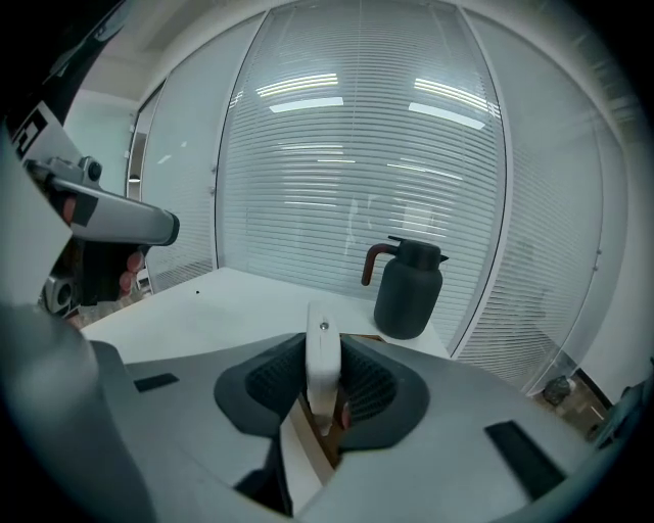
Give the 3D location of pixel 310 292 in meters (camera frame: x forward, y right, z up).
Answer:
(0.530, -0.058, -0.116)

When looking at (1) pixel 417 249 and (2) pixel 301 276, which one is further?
(2) pixel 301 276

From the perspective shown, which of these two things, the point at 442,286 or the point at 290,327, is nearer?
the point at 290,327

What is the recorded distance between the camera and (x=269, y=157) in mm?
483

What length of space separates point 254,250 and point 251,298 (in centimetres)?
22.3

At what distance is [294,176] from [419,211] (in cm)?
41.6

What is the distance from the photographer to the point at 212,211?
0.582 m

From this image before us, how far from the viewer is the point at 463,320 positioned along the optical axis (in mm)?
432

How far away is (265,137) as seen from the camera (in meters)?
0.465

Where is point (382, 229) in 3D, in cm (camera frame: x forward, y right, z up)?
(45.5, 17.2, 9.3)

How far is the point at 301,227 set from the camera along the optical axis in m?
0.518

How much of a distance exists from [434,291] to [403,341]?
144mm

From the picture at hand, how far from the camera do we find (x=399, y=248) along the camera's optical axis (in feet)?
1.064

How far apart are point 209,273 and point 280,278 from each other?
0.308 meters

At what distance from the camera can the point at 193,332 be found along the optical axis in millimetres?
262

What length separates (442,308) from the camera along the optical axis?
0.457 meters

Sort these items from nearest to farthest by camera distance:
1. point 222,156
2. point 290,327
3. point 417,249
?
1. point 417,249
2. point 290,327
3. point 222,156
